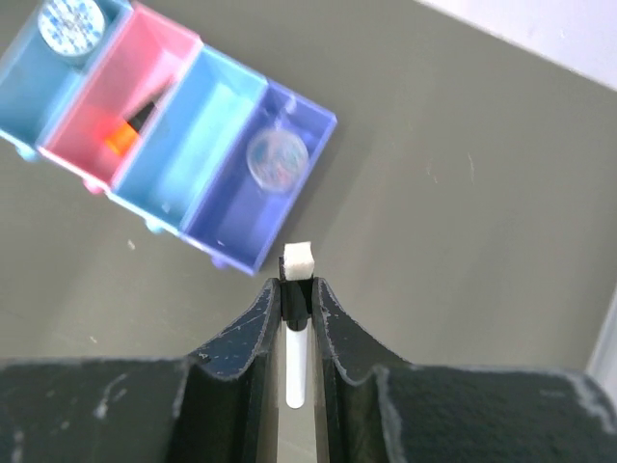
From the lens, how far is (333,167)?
0.425m

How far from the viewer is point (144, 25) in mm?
376

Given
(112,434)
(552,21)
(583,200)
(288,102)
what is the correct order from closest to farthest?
(112,434)
(288,102)
(552,21)
(583,200)

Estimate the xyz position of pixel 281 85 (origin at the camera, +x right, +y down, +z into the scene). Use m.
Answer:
(-0.030, -0.171, 0.431)

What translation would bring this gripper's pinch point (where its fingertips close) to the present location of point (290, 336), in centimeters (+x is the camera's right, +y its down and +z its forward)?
(-0.4, 2.2, 0.6)

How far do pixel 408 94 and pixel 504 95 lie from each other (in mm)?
115

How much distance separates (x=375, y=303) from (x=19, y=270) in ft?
1.267

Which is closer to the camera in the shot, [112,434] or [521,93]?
[112,434]

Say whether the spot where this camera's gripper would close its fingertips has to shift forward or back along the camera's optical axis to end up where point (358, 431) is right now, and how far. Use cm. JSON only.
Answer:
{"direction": "back", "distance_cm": 9.6}

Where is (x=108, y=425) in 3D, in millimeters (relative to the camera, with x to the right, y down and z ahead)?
(-16, 16, 30)

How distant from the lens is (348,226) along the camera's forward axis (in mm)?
420

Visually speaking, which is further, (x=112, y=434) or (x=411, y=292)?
(x=411, y=292)

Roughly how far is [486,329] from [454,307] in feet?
0.142

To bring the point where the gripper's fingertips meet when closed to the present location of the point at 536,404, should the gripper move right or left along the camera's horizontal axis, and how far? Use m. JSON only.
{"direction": "right", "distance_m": 0.023}

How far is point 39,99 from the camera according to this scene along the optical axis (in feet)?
1.296

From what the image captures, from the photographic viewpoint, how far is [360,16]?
0.441 metres

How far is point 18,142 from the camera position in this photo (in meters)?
0.337

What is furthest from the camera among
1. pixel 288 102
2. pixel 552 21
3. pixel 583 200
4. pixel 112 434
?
pixel 583 200

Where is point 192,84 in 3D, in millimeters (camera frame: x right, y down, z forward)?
(-117, -151, 377)

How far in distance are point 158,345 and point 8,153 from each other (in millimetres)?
270

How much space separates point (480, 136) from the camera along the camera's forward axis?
0.435 meters

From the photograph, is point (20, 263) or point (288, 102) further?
point (20, 263)

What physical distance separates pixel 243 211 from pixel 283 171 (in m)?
0.070

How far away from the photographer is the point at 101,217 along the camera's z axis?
41.0 cm

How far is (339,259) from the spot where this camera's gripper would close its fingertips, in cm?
27.0

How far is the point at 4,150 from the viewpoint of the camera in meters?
0.413

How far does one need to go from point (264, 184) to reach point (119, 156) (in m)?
0.175
